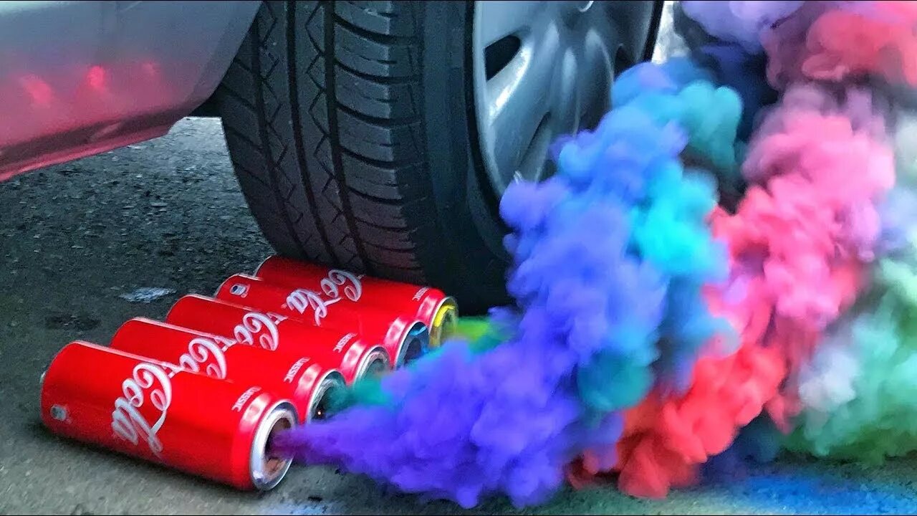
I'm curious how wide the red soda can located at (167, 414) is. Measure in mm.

Approx. 54 millimeters.

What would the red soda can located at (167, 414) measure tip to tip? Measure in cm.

Approx. 14.6 centimeters.

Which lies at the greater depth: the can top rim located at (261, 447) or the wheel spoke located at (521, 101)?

The wheel spoke.

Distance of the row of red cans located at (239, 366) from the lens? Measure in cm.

Approx. 80.7 centimeters.

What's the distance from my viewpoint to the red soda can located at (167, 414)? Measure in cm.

Approx. 75.1 centimeters.

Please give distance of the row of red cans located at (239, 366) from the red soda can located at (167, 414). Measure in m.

Approx. 0.068 meters.

